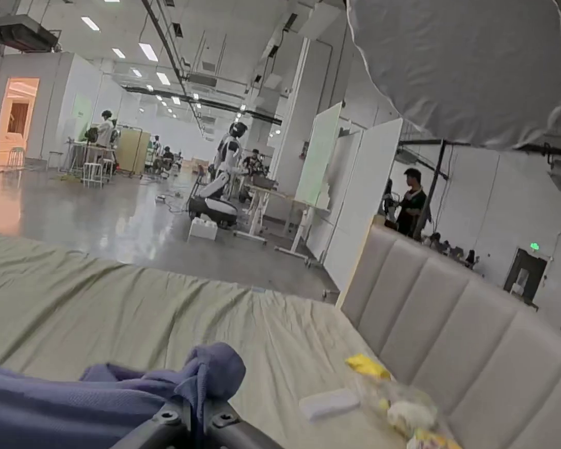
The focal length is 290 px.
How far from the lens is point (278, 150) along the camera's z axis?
19.000 ft

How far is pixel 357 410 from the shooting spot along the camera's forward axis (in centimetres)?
54.8

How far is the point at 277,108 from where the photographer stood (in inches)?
278.05

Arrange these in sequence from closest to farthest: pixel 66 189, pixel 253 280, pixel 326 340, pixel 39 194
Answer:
pixel 326 340 < pixel 253 280 < pixel 39 194 < pixel 66 189

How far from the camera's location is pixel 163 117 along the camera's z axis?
6.453 m

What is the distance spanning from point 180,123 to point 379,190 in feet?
17.974

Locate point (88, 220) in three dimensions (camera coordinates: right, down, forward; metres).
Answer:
(-2.134, -0.111, 2.820)

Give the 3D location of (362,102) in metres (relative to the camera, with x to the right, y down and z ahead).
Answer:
(2.030, -2.869, 6.589)

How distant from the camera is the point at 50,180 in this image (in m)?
4.201

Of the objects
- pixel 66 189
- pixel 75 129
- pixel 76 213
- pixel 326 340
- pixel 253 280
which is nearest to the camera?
pixel 326 340

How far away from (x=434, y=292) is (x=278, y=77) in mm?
7147

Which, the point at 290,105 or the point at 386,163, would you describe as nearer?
the point at 386,163

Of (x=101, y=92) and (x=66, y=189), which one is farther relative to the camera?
(x=101, y=92)

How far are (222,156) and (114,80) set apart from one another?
498.0cm

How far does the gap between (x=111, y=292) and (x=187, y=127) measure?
262.85 inches

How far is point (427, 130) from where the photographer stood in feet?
3.518

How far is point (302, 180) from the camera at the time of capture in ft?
14.747

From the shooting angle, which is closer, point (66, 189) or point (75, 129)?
point (66, 189)

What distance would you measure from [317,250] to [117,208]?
9.266 feet

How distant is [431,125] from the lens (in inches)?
41.37

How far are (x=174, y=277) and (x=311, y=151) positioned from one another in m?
3.888

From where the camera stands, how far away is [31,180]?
151.39 inches

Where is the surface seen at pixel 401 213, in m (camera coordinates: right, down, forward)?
(1.639, -0.184, 3.824)
